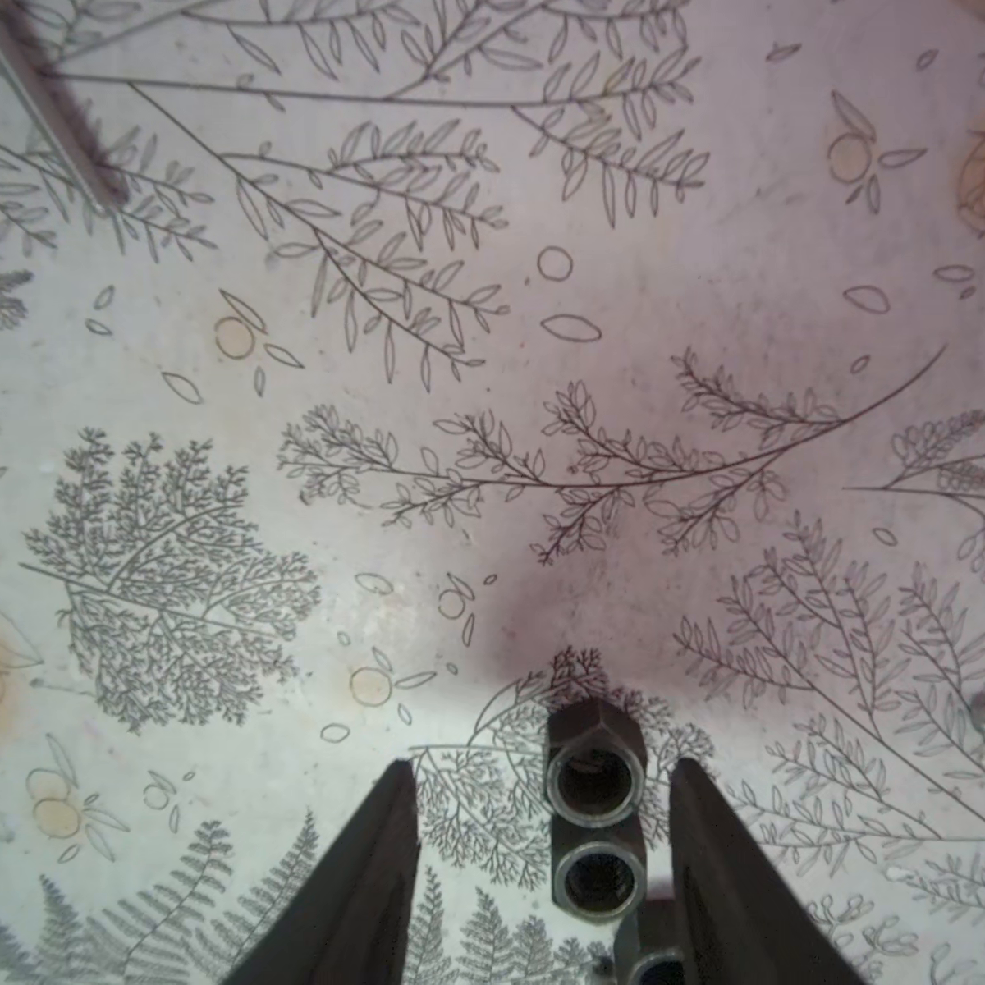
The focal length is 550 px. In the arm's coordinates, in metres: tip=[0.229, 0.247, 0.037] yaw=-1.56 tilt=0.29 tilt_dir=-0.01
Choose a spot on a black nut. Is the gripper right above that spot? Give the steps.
Black nut: pixel (593, 736)
Spot straight below the gripper: (546, 719)
Error right in the image: about 0.010 m
Error up in the image: about 0.000 m
Image right, in the arm's axes = (cos(yaw), sin(yaw)) = (cos(-1.56), sin(-1.56)) = (0.011, -1.000)
Image up, in the arm's axes = (-sin(yaw), cos(yaw)) = (1.000, 0.011)
Move = error right * image right + error up * image up = 0.010 * (0.011, -1.000) + 0.000 * (1.000, 0.011) = (0.000, -0.010) m
New position = tip + move = (0.229, 0.247) + (0.000, -0.010) = (0.229, 0.237) m
Length of the move = sqrt(0.000^2 + (-0.010)^2) = 0.010 m
Lined up (within 0.02 m)? 0.010 < 0.02, so yes
